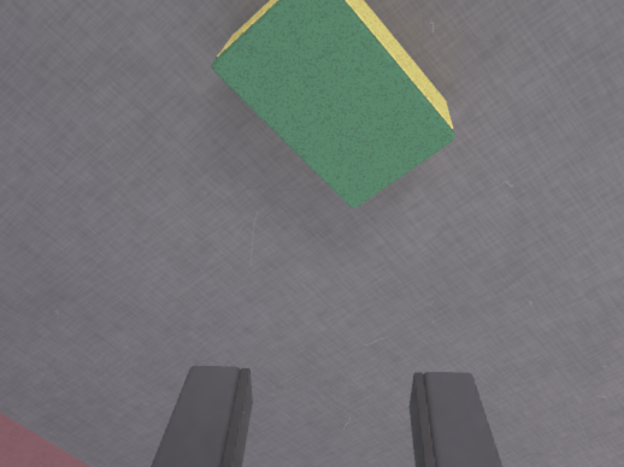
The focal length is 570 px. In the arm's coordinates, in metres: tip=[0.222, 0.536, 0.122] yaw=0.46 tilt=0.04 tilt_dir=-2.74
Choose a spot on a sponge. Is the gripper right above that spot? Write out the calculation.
Sponge: pixel (335, 84)
Spot straight below the gripper: (356, 99)
Error right in the picture ≈ -0.008 m
Error up in the picture ≈ 0.006 m
Picture right, in the arm's axes = (cos(yaw), sin(yaw)) = (cos(0.46), sin(0.46)) = (0.896, 0.444)
Picture up, in the arm's axes = (-sin(yaw), cos(yaw)) = (-0.444, 0.896)
Move = error right · picture right + error up · picture up = -0.008 · (0.896, 0.444) + 0.006 · (-0.444, 0.896) = (-0.010, 0.002) m
Target = tip + move = (0.222, 0.536) + (-0.010, 0.002) = (0.212, 0.538) m
Distance to move = √((-0.010)² + 0.002²) = 0.010 m
Lined up (within 0.02 m)? 0.010 < 0.02, so yes
